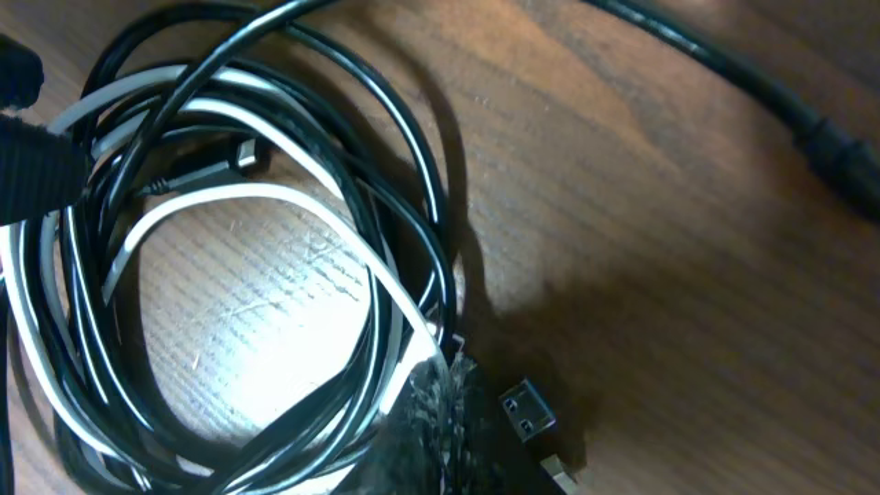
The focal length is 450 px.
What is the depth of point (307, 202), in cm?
10.7
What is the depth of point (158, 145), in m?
0.12
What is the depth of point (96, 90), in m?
0.11
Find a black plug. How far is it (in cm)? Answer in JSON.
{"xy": [217, 165], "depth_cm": 11.6}
